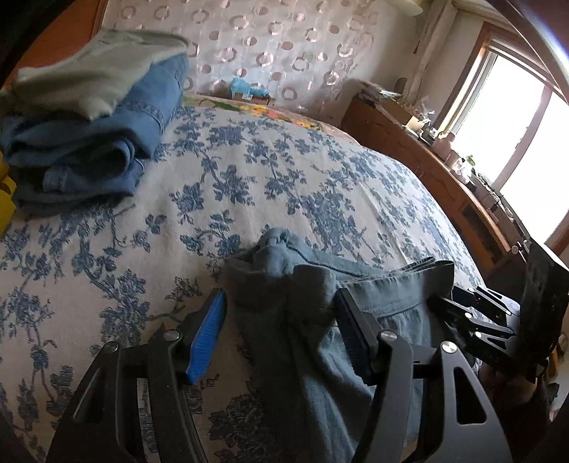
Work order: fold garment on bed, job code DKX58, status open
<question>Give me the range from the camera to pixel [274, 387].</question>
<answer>~97 millimetres.</answer>
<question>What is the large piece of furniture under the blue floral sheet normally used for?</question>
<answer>Sleeping or resting on</answer>
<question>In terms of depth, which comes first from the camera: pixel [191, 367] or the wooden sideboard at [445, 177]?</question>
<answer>Pixel [191, 367].</answer>
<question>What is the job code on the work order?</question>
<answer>DKX58</answer>
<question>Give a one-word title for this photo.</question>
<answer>Laundry</answer>
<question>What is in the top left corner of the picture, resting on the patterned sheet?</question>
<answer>It is a stack of folded clothes or fabric.</answer>
